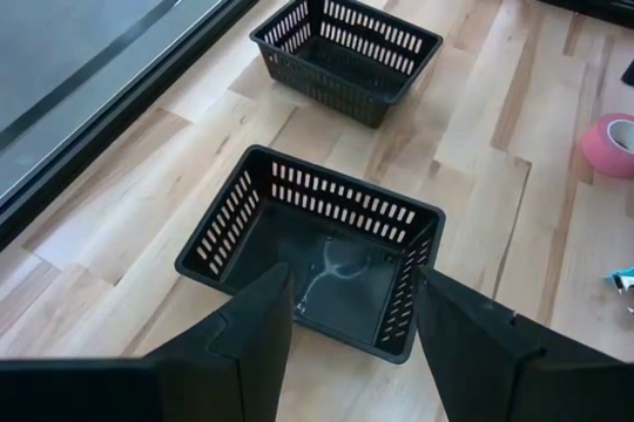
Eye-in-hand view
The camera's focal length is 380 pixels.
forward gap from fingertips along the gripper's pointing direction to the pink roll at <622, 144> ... 279 mm
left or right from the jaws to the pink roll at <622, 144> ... right
